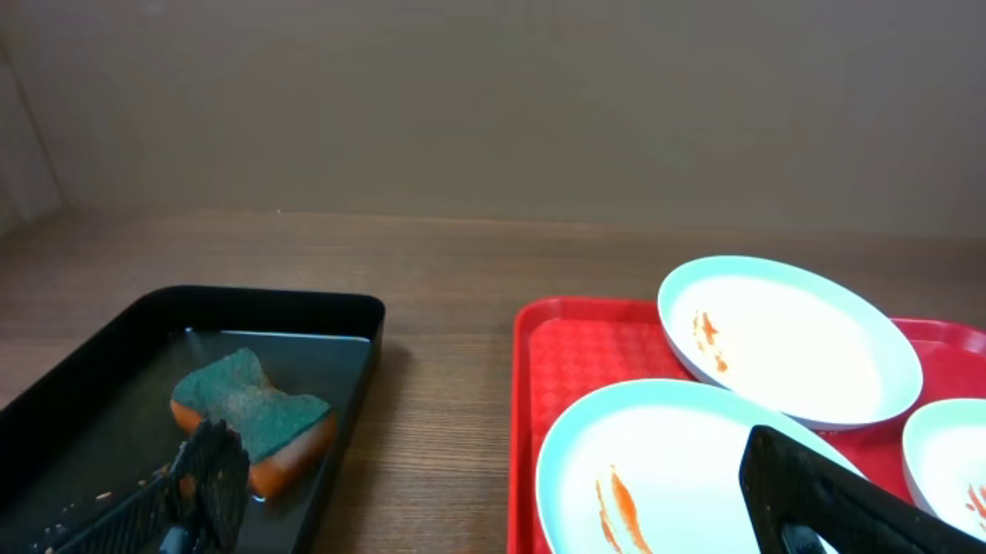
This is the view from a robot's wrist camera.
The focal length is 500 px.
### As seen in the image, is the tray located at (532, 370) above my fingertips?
yes

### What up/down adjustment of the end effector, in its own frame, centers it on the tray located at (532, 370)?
15.2 cm down

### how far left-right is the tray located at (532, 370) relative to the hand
2.8 cm to the right

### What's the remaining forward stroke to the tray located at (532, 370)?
23.2 cm

